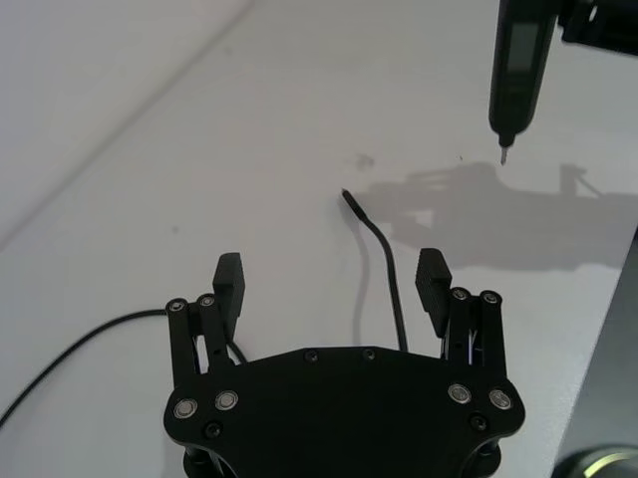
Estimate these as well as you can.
(1) Can you see whether pixel <399, 433> or pixel <41, 60> is farther from the camera?
Solution: Pixel <41, 60>
(2) In this picture, how far from the camera is pixel <633, 137>?
Solution: 38.8 centimetres
(3) At what distance from the camera does pixel <542, 379> appear?
Solution: 25.1 centimetres
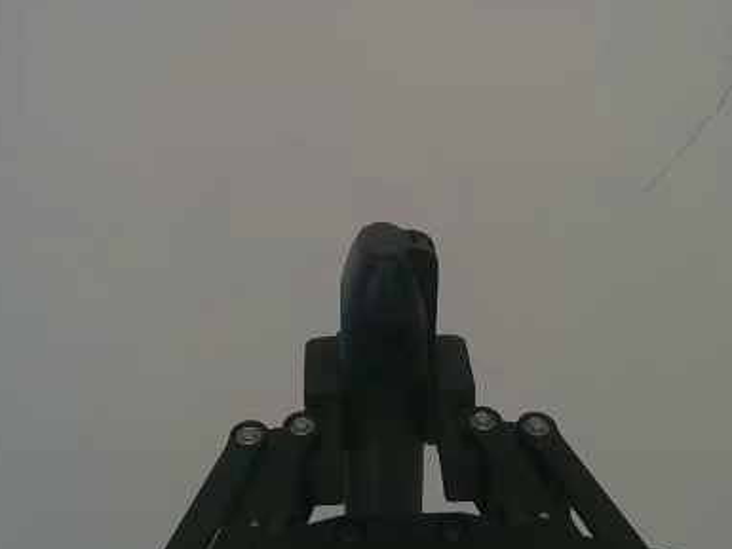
(4) Can you see whether pixel <495, 261> or pixel <113, 538> is farther from the camera?
Solution: Pixel <113, 538>
(5) In this picture, how far from the camera is pixel <698, 308>?
Solution: 41.1 centimetres
(6) At what distance from the camera does pixel <297, 132> appear?
Solution: 42.5 centimetres
